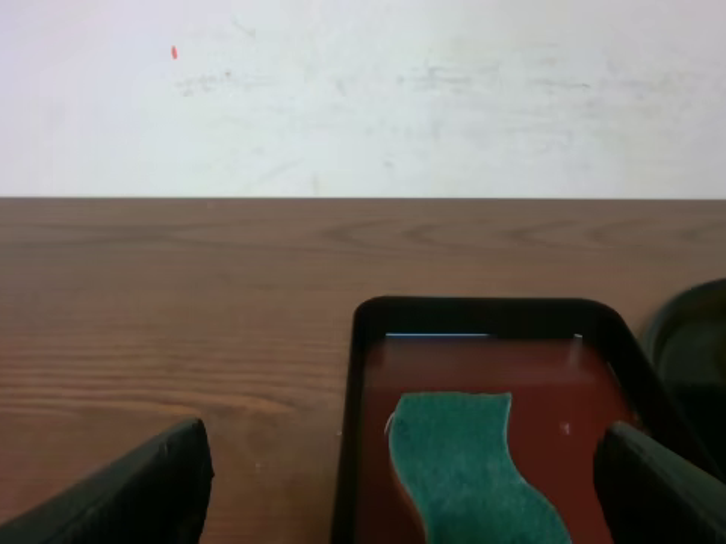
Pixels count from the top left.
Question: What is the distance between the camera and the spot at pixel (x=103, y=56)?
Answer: about 54.2 centimeters

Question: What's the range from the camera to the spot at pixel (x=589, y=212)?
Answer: about 55.7 centimeters

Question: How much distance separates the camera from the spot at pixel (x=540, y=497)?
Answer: about 23.1 centimeters

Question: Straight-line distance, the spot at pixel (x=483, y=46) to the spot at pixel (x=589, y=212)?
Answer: about 22.4 centimeters

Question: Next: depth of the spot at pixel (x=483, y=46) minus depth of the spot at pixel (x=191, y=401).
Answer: about 18.9 centimeters

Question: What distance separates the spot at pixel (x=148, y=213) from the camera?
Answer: about 57.6 centimeters

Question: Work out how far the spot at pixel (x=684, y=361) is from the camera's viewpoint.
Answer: about 33.6 centimeters

